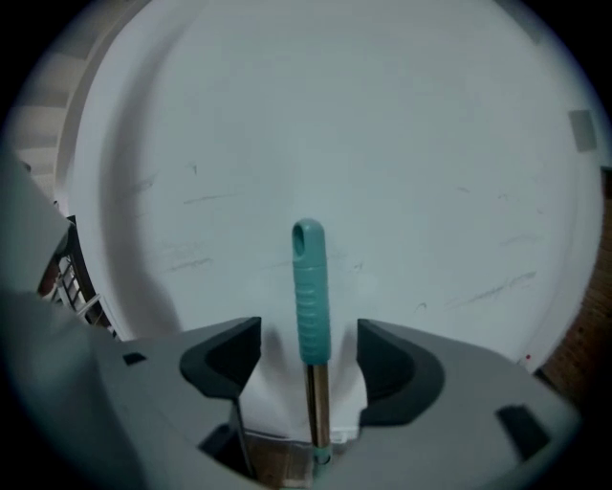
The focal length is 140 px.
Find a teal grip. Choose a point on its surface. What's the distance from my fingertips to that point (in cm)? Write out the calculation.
Where the fingertips would meet: pixel (298, 312), depth ≈ 10.7 cm
Teal grip: pixel (309, 254), depth ≈ 8.8 cm
Ahead = object depth - fingertip depth = 8.8 - 10.7 = -1.9 cm
Right of the fingertips ≈ 0.8 cm
Down from the fingertips ≈ -4.7 cm
Straight-line distance = sqrt(ahead^2 + right^2 + down^2) = sqrt((-1.9)^2 + 0.8^2 + (-4.7)^2) = 5.1 cm
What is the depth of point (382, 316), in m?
0.128
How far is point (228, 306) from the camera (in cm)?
13.9
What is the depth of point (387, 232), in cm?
10.9
